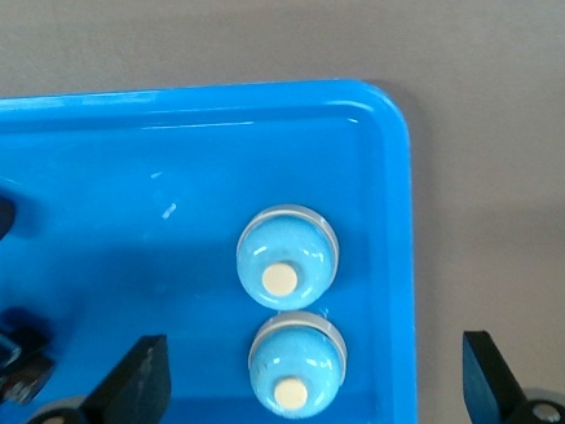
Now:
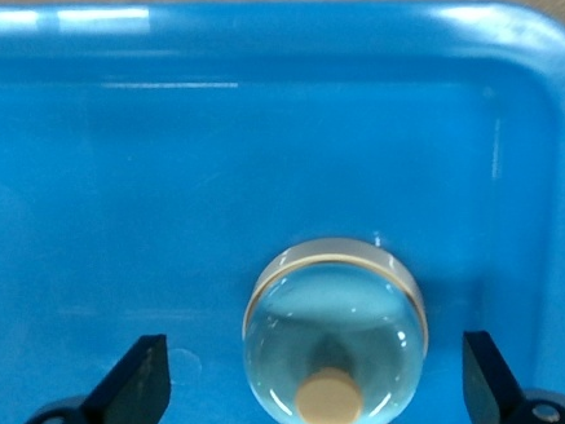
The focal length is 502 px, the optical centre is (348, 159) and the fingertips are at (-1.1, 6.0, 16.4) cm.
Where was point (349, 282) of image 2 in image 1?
[292, 223]
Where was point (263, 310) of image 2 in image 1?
[247, 241]
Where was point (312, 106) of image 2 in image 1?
[268, 134]
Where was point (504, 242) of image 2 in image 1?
[373, 205]
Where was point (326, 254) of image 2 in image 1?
[280, 211]
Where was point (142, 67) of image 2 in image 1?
[172, 117]
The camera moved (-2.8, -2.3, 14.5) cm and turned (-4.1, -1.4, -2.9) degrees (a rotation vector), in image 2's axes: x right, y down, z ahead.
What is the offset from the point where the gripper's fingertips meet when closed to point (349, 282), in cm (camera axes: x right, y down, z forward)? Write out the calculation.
In image 1: (292, 223)
Lens distortion: small
Without the rotation = (292, 223) rotated by (4.1, 1.4, 2.9) degrees = (302, 184)
Parallax in y = 184 - 282 = -98 px
Pixels from centre = 184 - 159 = 25 px
Depth = (focal length * move down - pixels from centre * move ahead) / parallax = (502 * (-2.3) - 25 * 14.5) / (-98) = (-1154.6 - 362.5) / (-98) = -1517.1 / (-98) = 15.5 cm
Right of the camera = (x - centre x) * depth / focal length = (349 - 348) * 15.5 / 502 = 0.0 cm
Down from the camera = (y - centre y) * depth / focal length = (282 - 159) * 15.5 / 502 = 3.8 cm
Offset = (right, down, depth) - fingertips = (0.0, 3.8, 15.5) - (-1.1, 6.0, 16.4) = (1.1, -2.2, -0.9) cm
Between the fingers? no
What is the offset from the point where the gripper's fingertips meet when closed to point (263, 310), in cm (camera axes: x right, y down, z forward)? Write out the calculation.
In image 1: (247, 241)
Lens distortion: small
Without the rotation = (247, 241) rotated by (4.1, 1.4, 2.9) degrees = (257, 199)
Parallax in y = 199 - 310 = -111 px
Pixels from centre = 199 - 159 = 40 px
Depth = (focal length * move down - pixels from centre * move ahead) / parallax = (502 * (-2.3) - 40 * 14.5) / (-111) = (-1154.6 - 580) / (-111) = -1734.6 / (-111) = 15.6 cm
Right of the camera = (x - centre x) * depth / focal length = (263 - 348) * 15.6 / 502 = -2.6 cm
Down from the camera = (y - centre y) * depth / focal length = (310 - 159) * 15.6 / 502 = 4.7 cm
Offset = (right, down, depth) - fingertips = (-2.6, 4.7, 15.6) - (-1.1, 6.0, 16.4) = (-1.5, -1.3, -0.8) cm
Between the fingers? maybe
